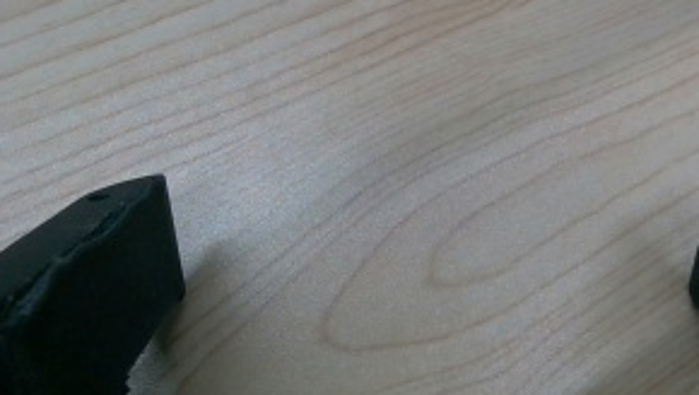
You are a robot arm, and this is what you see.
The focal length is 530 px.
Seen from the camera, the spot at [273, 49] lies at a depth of 12.3cm.
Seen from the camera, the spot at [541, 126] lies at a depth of 11.0cm.
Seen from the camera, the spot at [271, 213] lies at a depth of 10.6cm.
